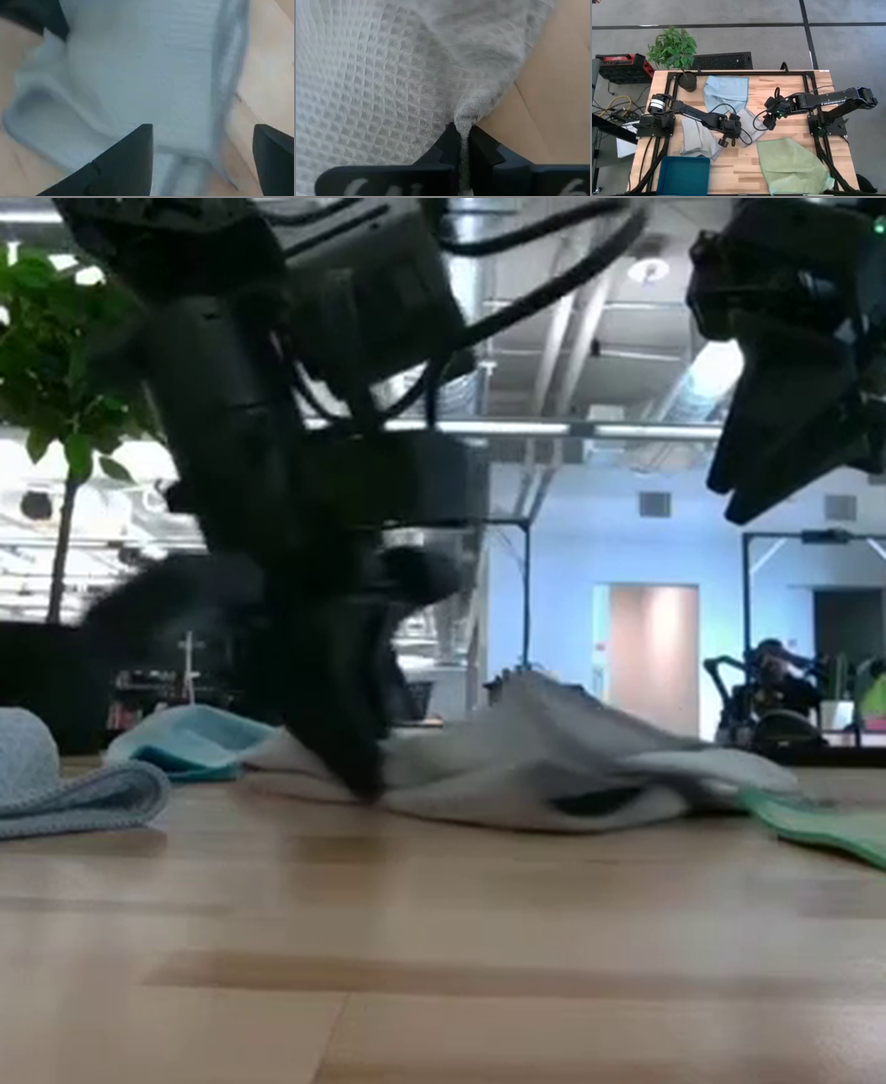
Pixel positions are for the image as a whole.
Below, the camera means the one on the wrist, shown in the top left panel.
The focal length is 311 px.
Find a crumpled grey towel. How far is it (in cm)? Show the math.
Location: (144, 52)
Endpoints: (43, 40), (230, 104)
Apparent span = √((230 − 43)² + (104 − 40)²) = 198 px
True span ≈ 16.7 cm
Depth = focal length × true span / apparent span = 311 × 16.7 / 198 = 26.2 cm
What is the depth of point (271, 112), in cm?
24.6
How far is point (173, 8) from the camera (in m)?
0.250
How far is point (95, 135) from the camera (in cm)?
25.8
